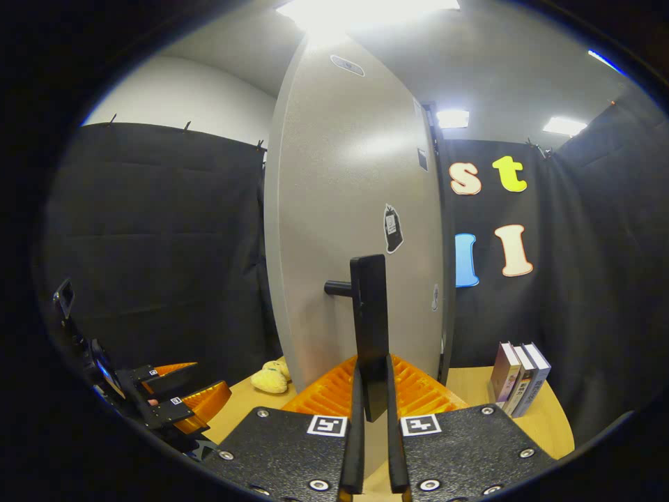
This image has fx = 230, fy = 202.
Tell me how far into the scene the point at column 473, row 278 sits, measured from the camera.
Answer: 903 millimeters.
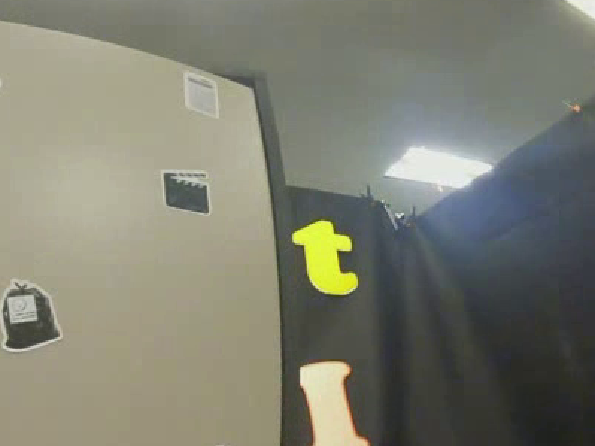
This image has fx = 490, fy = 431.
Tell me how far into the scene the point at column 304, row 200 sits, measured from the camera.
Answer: 1555 millimeters.
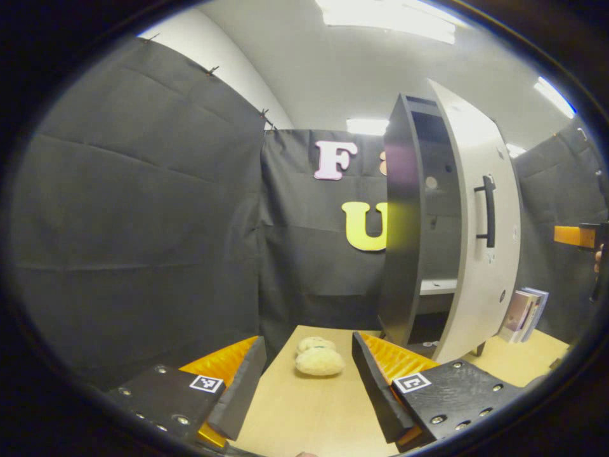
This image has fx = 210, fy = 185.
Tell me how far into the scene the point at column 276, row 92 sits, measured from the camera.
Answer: 739 millimeters.
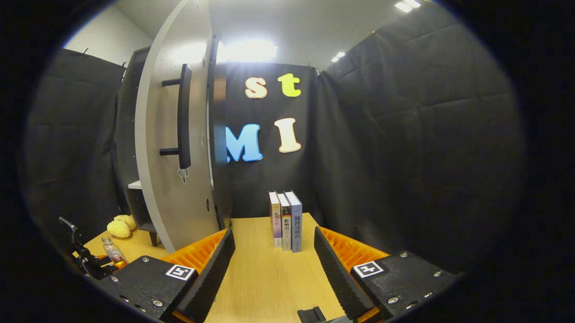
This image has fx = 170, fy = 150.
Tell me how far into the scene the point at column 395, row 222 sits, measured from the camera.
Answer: 612 millimeters.
